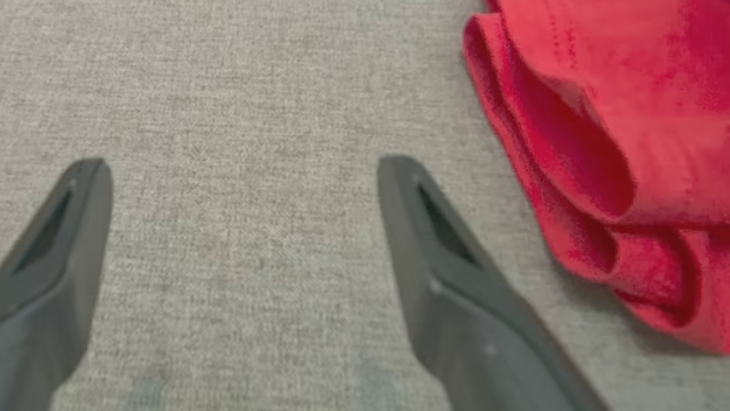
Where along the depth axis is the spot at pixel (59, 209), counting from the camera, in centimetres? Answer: About 8.4 centimetres.
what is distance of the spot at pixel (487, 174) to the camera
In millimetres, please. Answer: About 185 millimetres.
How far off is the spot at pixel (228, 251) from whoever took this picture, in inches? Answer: About 6.5 inches.
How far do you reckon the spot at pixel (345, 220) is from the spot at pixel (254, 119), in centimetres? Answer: About 4.0 centimetres.
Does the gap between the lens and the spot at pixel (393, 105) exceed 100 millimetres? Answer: Yep.
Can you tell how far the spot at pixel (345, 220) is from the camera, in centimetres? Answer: About 17.3 centimetres.
